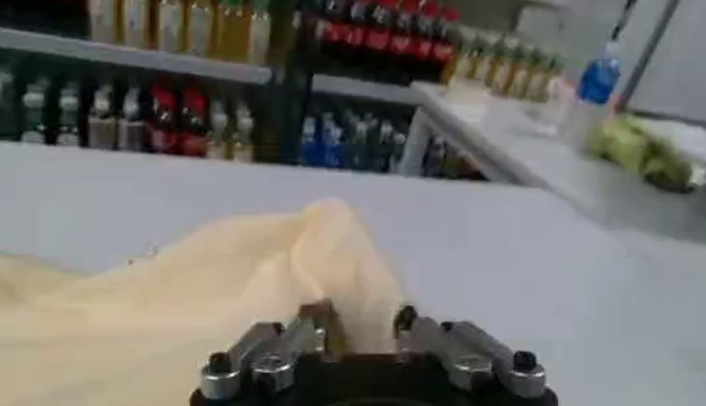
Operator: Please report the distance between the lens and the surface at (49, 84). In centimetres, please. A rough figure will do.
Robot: 114 cm.
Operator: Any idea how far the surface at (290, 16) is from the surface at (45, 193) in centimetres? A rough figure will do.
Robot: 86 cm.
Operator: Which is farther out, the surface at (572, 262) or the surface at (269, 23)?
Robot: The surface at (269, 23).
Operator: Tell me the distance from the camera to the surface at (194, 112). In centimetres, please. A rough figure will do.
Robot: 119 cm.
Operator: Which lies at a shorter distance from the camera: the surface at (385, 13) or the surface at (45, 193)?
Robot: The surface at (45, 193).
